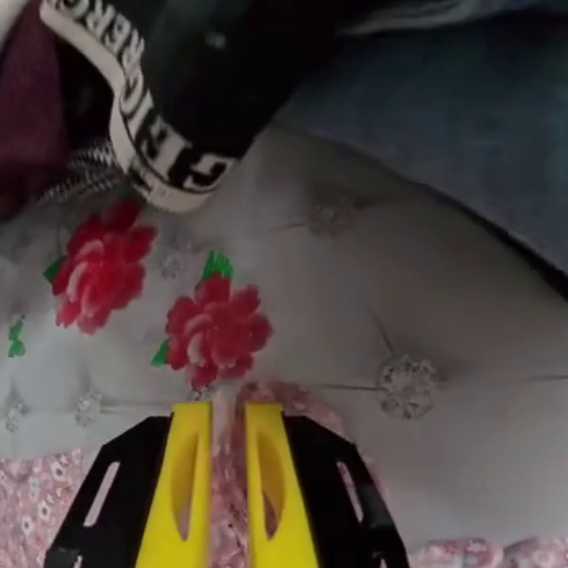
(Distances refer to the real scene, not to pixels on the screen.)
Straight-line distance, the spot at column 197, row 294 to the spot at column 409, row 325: 0.143 m.
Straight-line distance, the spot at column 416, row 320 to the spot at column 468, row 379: 0.042 m.
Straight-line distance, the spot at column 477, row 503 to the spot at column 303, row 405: 0.104 m.
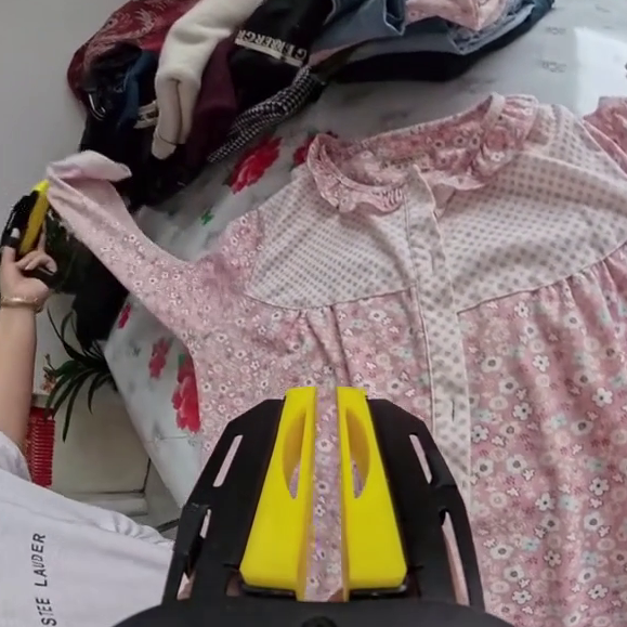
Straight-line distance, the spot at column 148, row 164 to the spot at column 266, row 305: 0.565 m.
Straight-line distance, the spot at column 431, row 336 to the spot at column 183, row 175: 0.679 m.
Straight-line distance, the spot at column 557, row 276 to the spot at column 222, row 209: 0.507 m.
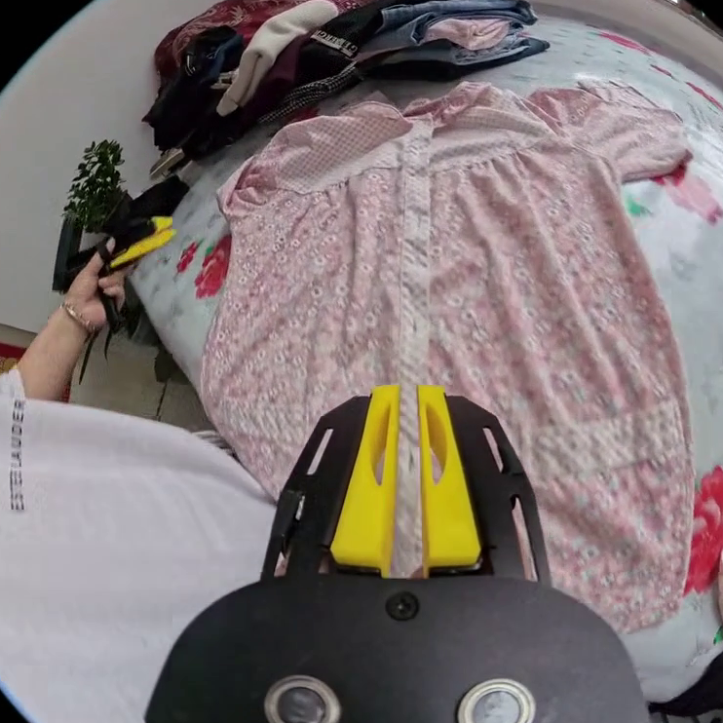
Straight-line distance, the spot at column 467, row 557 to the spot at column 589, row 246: 0.272 m.
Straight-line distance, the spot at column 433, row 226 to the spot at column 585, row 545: 0.311 m.
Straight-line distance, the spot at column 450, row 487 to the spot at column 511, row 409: 0.144 m.
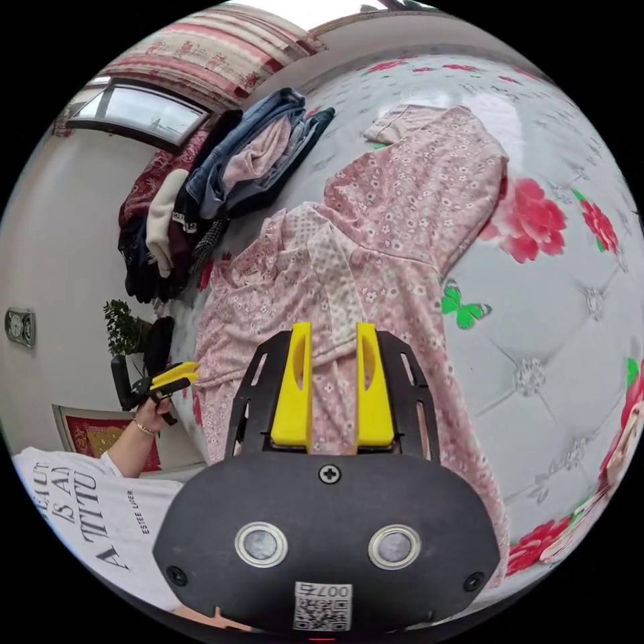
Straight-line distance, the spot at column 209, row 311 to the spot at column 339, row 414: 0.379 m.
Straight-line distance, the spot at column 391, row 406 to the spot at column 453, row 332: 0.123 m.
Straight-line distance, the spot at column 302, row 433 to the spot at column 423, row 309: 0.142 m.
